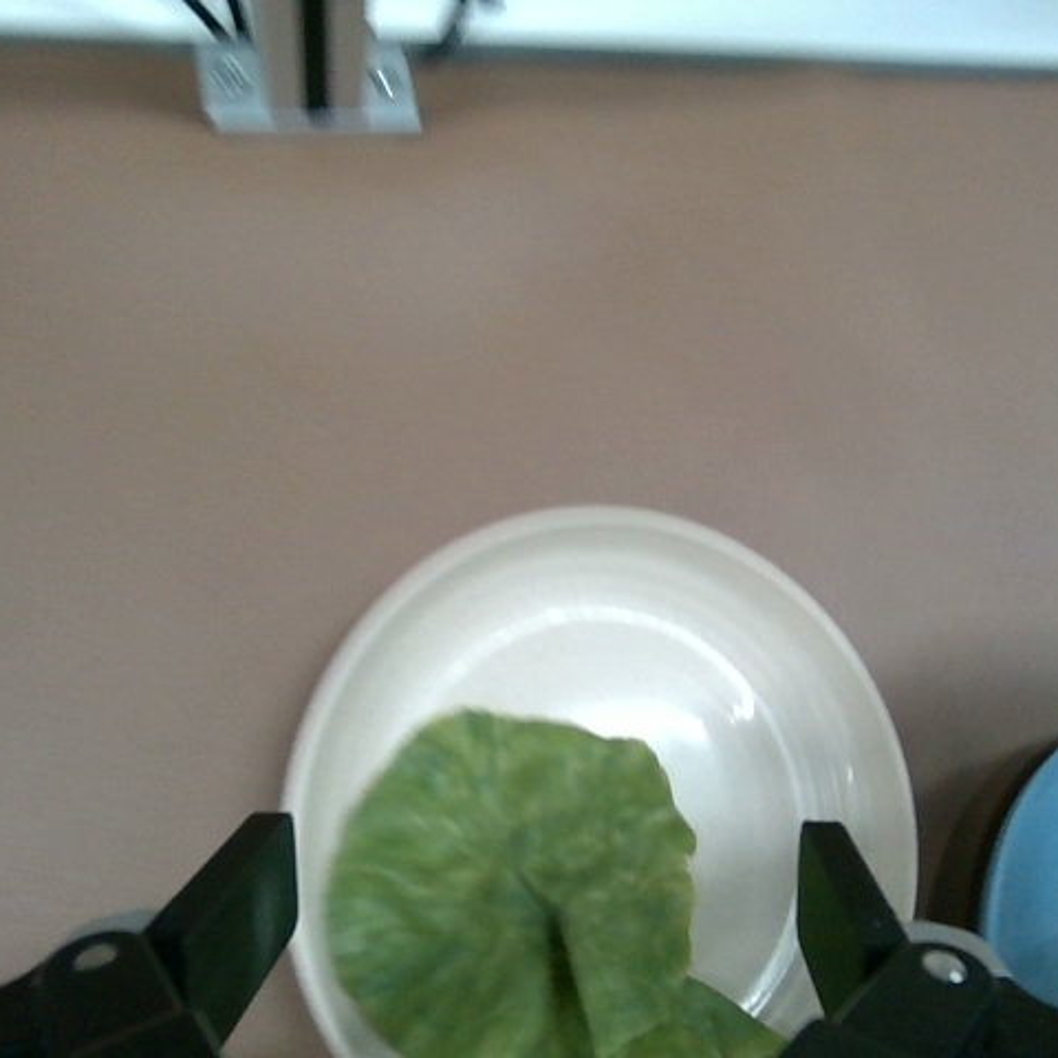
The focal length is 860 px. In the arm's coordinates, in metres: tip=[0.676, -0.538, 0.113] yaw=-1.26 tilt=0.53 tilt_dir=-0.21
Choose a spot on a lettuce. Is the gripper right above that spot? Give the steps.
Lettuce: at (521, 884)
Going straight down, the gripper lands at: (477, 865)
Offset right in the image ≈ 0.013 m
Offset up in the image ≈ -0.005 m
Image right, in the arm's axes = (cos(yaw), sin(yaw)) = (cos(-1.26), sin(-1.26)) = (0.306, -0.952)
Image up, in the arm's axes = (-sin(yaw), cos(yaw)) = (0.952, 0.306)
Move = offset right · image right + offset up · image up = 0.013 · (0.306, -0.952) + (-0.005) · (0.952, 0.306) = (-0.001, -0.014) m
Goal = tip + move = (0.676, -0.538) + (-0.001, -0.014) = (0.675, -0.552) m
Distance to move = √((-0.001)² + (-0.014)²) = 0.014 m
Lined up (within 0.02 m)? 0.014 < 0.02, so yes
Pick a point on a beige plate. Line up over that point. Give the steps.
Beige plate: at (620, 571)
Going straight down, the gripper lands at: (477, 865)
Offset right in the image ≈ 0.046 m
Offset up in the image ≈ 0.094 m
Image right, in the arm's axes = (cos(yaw), sin(yaw)) = (cos(-1.26), sin(-1.26)) = (0.306, -0.952)
Image up, in the arm's axes = (-sin(yaw), cos(yaw)) = (0.952, 0.306)
Move = offset right · image right + offset up · image up = 0.046 · (0.306, -0.952) + 0.094 · (0.952, 0.306) = (0.104, -0.015) m
Goal = tip + move = (0.676, -0.538) + (0.104, -0.015) = (0.780, -0.553) m
Distance to move = √(0.104² + (-0.015)²) = 0.105 m
Lined up before moving (within 0.02 m)? 0.105 ≥ 0.02, so no
